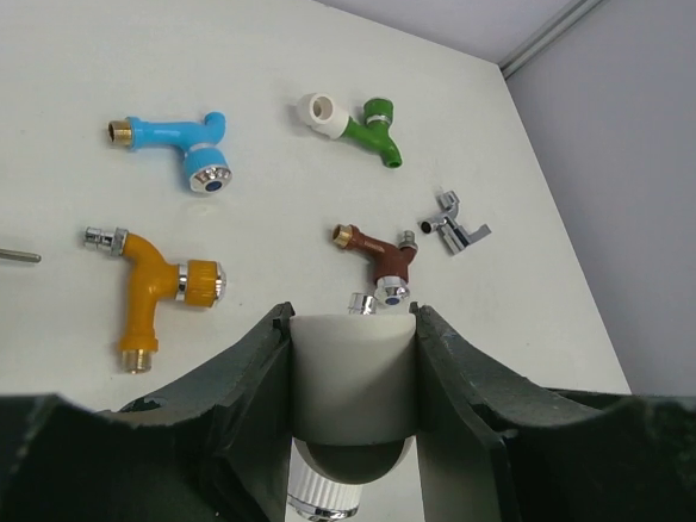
Query: When you look at this picture and think about how far things are from the camera, which would you say is nearer, point (478, 311) or point (434, 99)?
Result: Point (478, 311)
Query: Find the distance between point (387, 106) and the camera. In mm, please.
Result: 585 mm
Query: Is it point (665, 271) or point (293, 190) that's closer to the camera?
Result: Point (293, 190)
Query: Point (478, 311) to point (293, 190), how far? In mm, please.
Result: 279 mm
Query: camera to point (645, 309) distance pls
In mm, please.
Result: 746 mm
Query: For this image, determine the depth of point (476, 135). In mm, please.
Result: 746 mm
